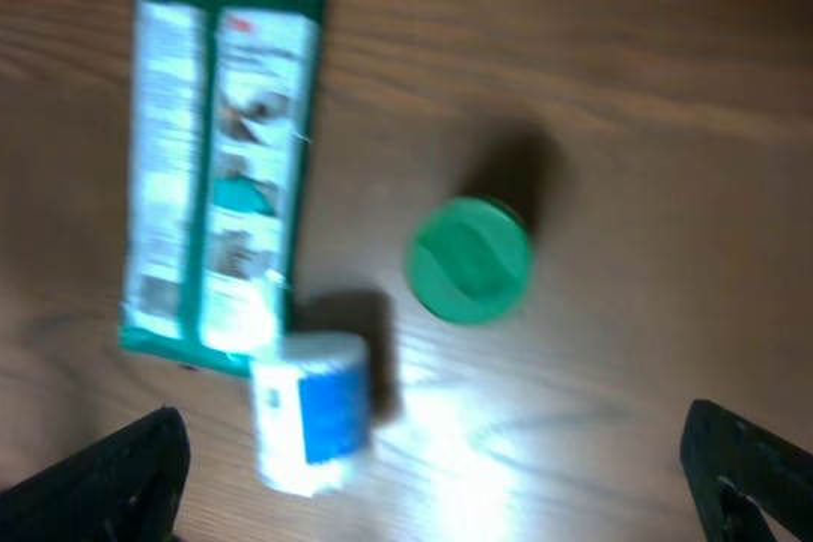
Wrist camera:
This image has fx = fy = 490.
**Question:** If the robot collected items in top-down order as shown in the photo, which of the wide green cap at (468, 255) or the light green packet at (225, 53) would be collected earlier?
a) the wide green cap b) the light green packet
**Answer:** b) the light green packet

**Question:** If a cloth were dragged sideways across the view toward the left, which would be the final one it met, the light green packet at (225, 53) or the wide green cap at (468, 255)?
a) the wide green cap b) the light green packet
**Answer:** b) the light green packet

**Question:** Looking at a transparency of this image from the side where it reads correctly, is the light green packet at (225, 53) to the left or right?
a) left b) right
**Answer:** a) left

